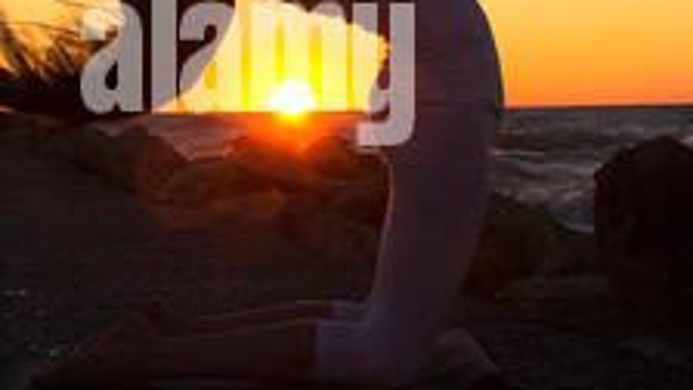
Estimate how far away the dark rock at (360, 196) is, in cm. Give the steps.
Edge pixels: (332, 200), (387, 200)
Actual size: about 29.8 cm
Size in the image = 387 - 332 = 55 px
Focal length: about 1070 px
Distance from the camera = focal length * actual size / size in the image = 1070 * 29.8 / 55 = 579.7 cm
